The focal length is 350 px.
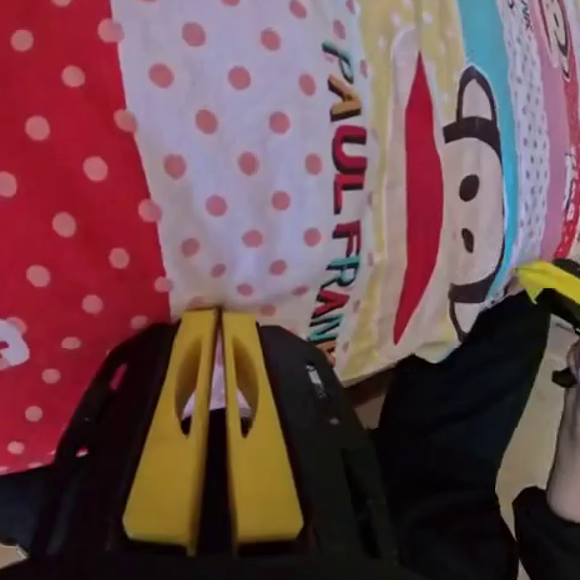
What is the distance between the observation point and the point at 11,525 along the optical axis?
0.433 ft

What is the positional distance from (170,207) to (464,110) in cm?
19.2

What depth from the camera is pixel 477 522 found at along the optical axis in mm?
327

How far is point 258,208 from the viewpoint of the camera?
0.128 metres

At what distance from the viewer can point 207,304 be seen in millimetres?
131

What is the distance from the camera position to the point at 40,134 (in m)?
0.077

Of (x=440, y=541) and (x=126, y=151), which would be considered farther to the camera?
(x=440, y=541)

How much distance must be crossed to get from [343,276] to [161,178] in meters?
0.098

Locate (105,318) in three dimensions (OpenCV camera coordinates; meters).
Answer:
(-0.062, 0.009, 0.108)

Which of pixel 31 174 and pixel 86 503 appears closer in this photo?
pixel 86 503

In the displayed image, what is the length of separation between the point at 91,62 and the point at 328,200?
0.101m

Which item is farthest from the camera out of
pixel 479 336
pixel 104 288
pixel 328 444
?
pixel 479 336

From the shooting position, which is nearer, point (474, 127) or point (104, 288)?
point (104, 288)

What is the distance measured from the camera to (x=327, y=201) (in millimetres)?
145

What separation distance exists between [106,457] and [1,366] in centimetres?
6.4

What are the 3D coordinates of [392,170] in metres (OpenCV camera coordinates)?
(0.051, -0.058, 0.167)

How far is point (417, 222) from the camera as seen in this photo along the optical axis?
0.617 feet

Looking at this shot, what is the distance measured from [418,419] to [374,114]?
0.424m

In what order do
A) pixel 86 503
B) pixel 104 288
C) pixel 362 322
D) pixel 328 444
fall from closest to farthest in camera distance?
pixel 86 503 → pixel 328 444 → pixel 104 288 → pixel 362 322

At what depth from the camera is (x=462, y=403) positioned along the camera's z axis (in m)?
0.448

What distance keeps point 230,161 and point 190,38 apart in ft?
0.146

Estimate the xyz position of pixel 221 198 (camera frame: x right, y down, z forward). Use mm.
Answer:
(-23, -32, 118)

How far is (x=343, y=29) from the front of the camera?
0.418 feet
